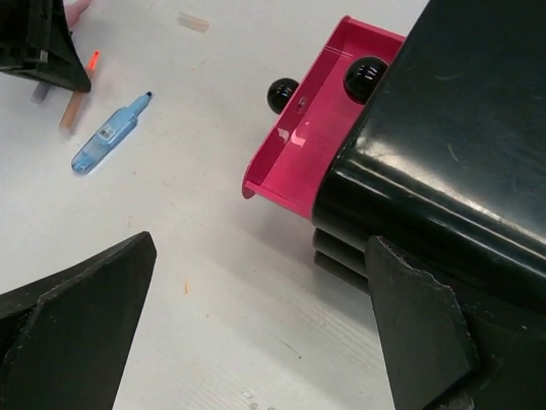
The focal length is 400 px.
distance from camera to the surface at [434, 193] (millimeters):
189
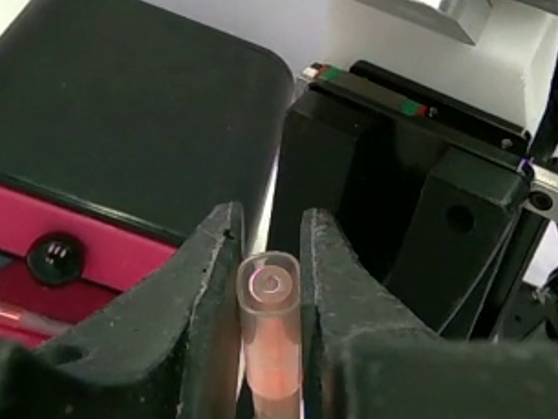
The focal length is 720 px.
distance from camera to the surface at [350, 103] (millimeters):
176
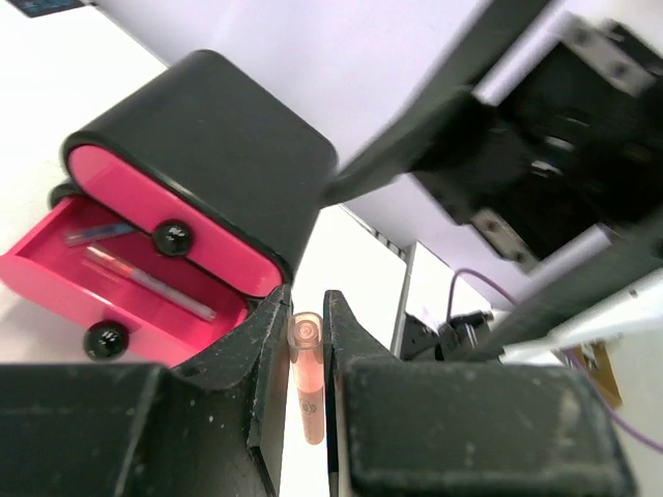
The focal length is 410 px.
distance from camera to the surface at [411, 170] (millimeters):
206
